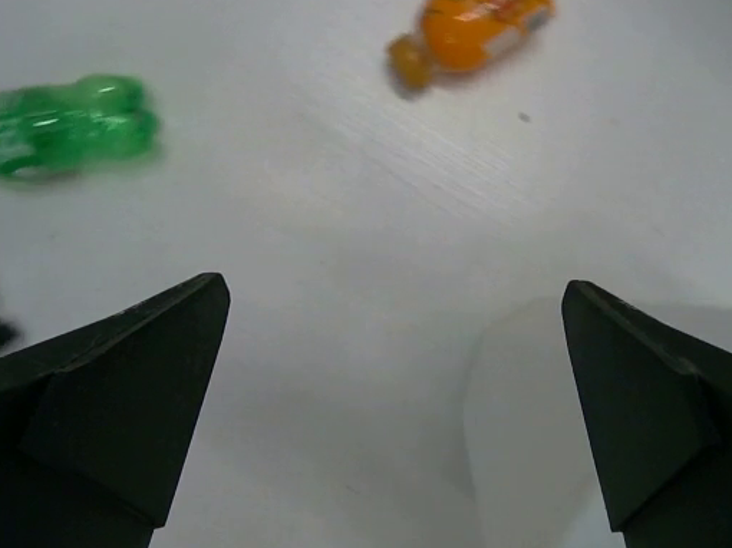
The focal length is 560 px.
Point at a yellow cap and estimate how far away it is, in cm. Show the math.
Pixel: (409, 58)
Edges: (395, 39), (426, 85)
Span in pixels = √((426 − 395)² + (85 − 39)²) = 55 px
True span ≈ 4.1 cm
Depth = focal length × true span / span in pixels = 560 × 4.1 / 55 = 41.7 cm
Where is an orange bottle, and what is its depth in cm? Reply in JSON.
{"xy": [493, 5], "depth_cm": 38.5}
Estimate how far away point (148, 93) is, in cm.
43.4
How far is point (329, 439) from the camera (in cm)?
44.5
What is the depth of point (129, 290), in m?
0.434
